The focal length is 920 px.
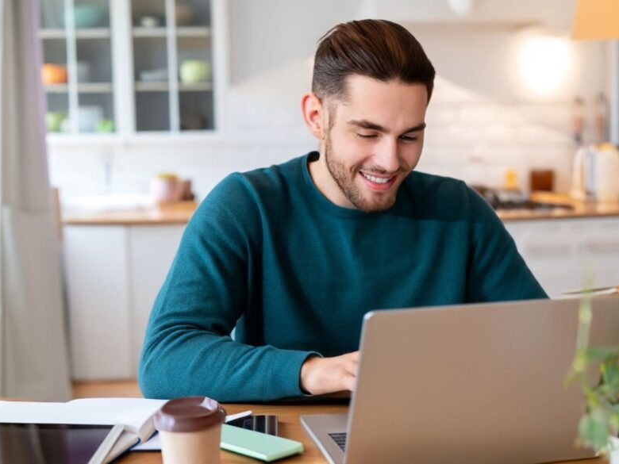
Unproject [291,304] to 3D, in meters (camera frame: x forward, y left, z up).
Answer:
(1.73, 0.03, -0.14)

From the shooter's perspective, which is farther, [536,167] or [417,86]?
[536,167]

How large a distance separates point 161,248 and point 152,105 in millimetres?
818

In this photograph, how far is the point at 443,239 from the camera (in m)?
1.79

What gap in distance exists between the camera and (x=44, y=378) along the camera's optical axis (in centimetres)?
360

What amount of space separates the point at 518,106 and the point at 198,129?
63.7 inches

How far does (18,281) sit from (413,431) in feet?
8.62

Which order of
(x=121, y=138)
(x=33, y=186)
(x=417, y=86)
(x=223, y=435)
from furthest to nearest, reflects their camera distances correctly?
1. (x=121, y=138)
2. (x=33, y=186)
3. (x=417, y=86)
4. (x=223, y=435)

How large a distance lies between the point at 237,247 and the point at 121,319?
2.50 m

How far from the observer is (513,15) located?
169 inches

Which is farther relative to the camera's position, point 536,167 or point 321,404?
point 536,167

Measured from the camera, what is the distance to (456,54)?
4.62 metres

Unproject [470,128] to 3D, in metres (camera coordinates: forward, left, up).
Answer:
(4.68, -0.82, 0.52)

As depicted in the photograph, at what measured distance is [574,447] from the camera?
1.19 m

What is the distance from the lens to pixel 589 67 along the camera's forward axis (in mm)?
4687

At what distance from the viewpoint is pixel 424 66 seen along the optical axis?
165cm

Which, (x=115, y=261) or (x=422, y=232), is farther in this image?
(x=115, y=261)

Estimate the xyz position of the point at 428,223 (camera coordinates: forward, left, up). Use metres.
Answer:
(1.79, -0.23, 0.02)

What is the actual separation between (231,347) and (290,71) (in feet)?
10.9

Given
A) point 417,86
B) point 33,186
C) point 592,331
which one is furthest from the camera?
point 33,186

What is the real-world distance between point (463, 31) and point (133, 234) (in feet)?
6.34

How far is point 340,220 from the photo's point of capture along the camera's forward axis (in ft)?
5.78

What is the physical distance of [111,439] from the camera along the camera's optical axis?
121cm
